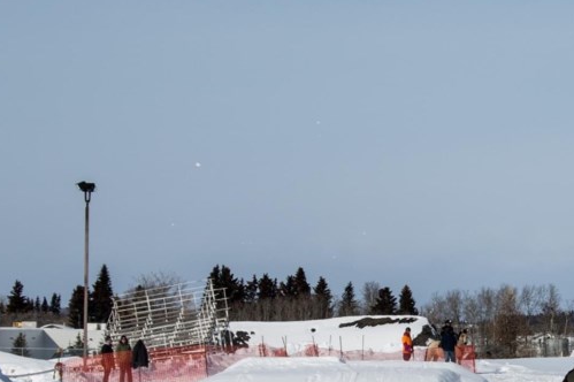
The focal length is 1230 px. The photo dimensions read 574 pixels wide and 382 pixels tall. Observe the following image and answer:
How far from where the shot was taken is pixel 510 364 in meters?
57.7

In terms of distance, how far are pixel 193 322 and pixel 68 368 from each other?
15.5 meters

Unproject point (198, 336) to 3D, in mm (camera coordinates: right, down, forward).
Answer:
(-3821, 6279, 52738)

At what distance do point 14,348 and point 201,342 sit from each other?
90.3 feet

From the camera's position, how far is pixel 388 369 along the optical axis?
1311 inches

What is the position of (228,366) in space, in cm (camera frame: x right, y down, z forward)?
(-198, 593, 4128)

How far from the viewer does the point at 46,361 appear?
53918 millimetres

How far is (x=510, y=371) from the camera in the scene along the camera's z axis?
4922cm

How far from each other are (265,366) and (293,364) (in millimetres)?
1207

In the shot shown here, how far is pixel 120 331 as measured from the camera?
54.8m

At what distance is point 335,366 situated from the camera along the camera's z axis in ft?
114

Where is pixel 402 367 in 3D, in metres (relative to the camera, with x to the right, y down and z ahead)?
(3.22, 4.94, 34.17)

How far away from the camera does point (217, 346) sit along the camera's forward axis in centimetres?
4958

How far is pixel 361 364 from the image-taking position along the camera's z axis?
36.7 meters

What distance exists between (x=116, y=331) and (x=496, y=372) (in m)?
17.1

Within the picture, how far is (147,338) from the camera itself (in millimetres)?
54004
